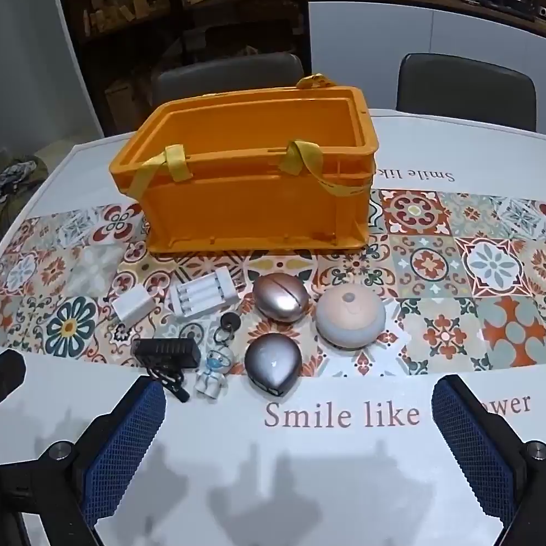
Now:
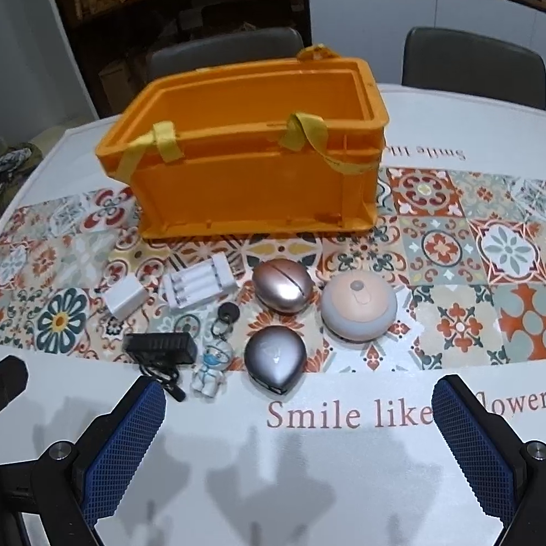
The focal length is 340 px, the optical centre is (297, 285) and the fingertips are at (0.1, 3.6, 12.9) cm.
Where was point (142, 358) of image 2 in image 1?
[149, 361]
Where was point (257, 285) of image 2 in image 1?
[257, 297]
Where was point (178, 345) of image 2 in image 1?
[183, 350]
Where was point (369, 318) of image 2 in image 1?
[359, 327]
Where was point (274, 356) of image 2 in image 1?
[272, 361]
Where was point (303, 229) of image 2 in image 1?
[300, 246]
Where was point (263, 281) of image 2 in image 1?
[262, 293]
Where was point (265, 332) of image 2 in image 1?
[263, 339]
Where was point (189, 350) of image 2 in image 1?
[194, 354]
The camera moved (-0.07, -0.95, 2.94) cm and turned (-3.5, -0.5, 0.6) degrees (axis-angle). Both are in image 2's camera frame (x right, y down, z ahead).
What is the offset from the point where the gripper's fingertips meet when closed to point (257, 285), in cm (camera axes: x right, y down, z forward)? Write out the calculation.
Match in image 1: (257, 297)
Lens distortion: small
Corrected for the turn = (257, 297) rotated by (3.5, 0.5, -0.6) degrees = (260, 277)
Disparity in y = 277 - 285 = -8 px, too small to triangulate
Estimated depth ≈ 32.9 cm
Right of the camera = (x - centre x) * depth / focal length = (257 - 297) * 32.9 / 340 = -3.9 cm
Down from the camera = (y - centre y) * depth / focal length = (285 - 285) * 32.9 / 340 = 0.0 cm
Offset = (right, down, depth) - fingertips = (-3.9, 0.0, 32.9) - (0.1, 3.6, 12.9) = (-4.0, -3.6, 20.0) cm
Is that point where the fingertips would close? no
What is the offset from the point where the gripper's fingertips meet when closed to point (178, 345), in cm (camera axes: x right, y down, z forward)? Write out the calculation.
Match in image 1: (183, 350)
Lens distortion: small
Corrected for the turn = (183, 350) rotated by (3.5, 0.5, -0.6) degrees = (188, 330)
Disparity in y = 330 - 345 = -15 px
Pixels from centre = 330 - 285 = 45 px
Depth = (focal length * move down - pixels from centre * move ahead) / disparity = (340 * (-0.95) - 45 * 2.94) / (-15) = (-323 - 132.3) / (-15) = -455.3 / (-15) = 30.4 cm
Right of the camera ≈ -11.3 cm
Down from the camera ≈ 5.7 cm
Offset = (right, down, depth) - fingertips = (-11.3, 5.7, 30.4) - (0.1, 3.6, 12.9) = (-11.4, 2.1, 17.5) cm
Is that point where the fingertips would close? no
